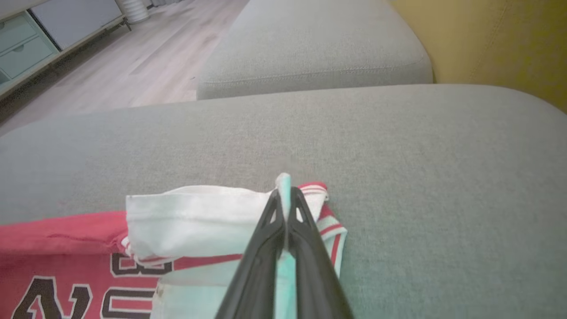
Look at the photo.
the surface at x=41, y=247 depth (from camera)	156 millimetres.
the surface at x=107, y=181 depth (from camera)	253 millimetres.
the surface at x=459, y=234 depth (from camera)	169 millimetres.
the surface at x=525, y=163 depth (from camera)	205 millimetres.
the surface at x=47, y=89 depth (from camera)	1627 millimetres.
the surface at x=78, y=26 depth (from camera)	1807 millimetres.
estimated 3D distance, the surface at x=525, y=163 to the surface at x=41, y=247	433 millimetres.
depth to the surface at x=161, y=292	150 millimetres.
